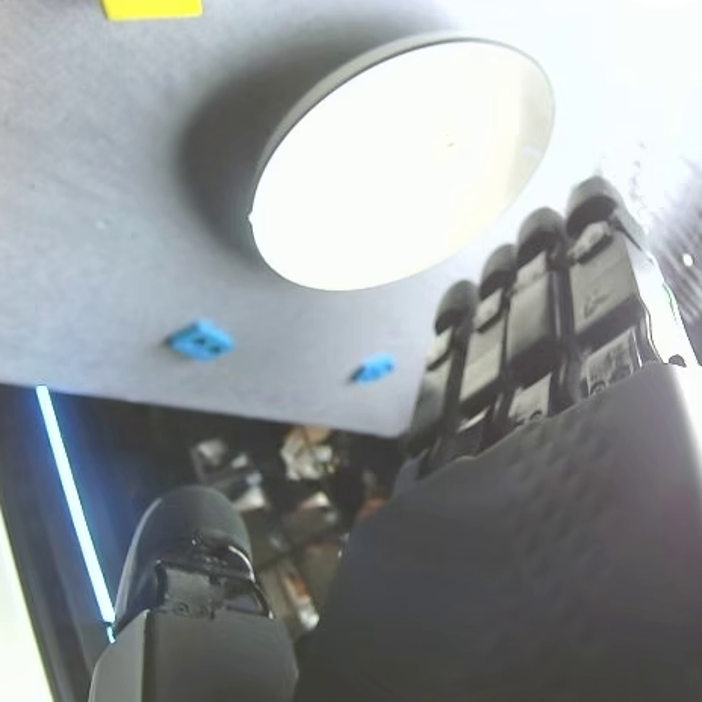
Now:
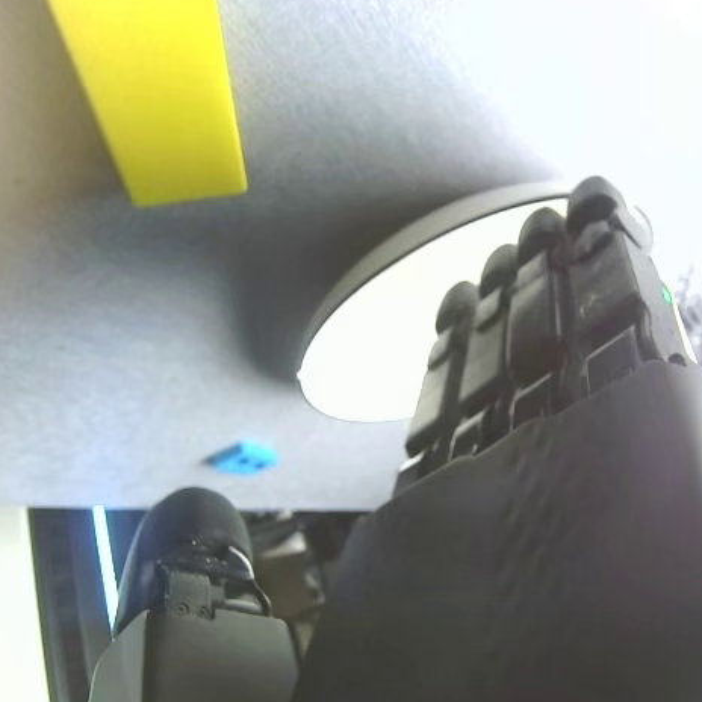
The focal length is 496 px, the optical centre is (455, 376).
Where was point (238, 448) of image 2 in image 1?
[195, 327]
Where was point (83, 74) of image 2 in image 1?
out of view
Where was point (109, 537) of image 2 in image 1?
[66, 457]
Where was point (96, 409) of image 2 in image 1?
[62, 264]
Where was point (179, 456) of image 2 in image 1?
[138, 332]
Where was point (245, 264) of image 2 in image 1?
[198, 105]
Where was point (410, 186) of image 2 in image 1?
[342, 35]
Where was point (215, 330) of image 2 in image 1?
[171, 181]
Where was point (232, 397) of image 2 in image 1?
[188, 264]
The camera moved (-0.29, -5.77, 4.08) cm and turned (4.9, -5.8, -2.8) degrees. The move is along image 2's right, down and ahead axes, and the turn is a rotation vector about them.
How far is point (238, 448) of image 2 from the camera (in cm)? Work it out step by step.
Match in image 1: (195, 327)
Lens distortion: small
Corrected for the turn = (195, 327) rotated by (-4.9, 5.8, 2.8) degrees = (259, 360)
Shift in y = 360 - 448 = -88 px
Pixels from centre = 360 - 376 = -16 px
Depth = (focal length × move down - pixels from centre × move ahead) / shift = (496 × (-5.77) - (-16) × 4.08) / (-88) = (-2861.92 - (-65.28)) / (-88) = -2796.64 / (-88) = 31.8 cm
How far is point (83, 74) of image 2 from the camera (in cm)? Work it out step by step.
Match in image 1: out of view, so can't triangulate
Depth ≈ 9.9 cm
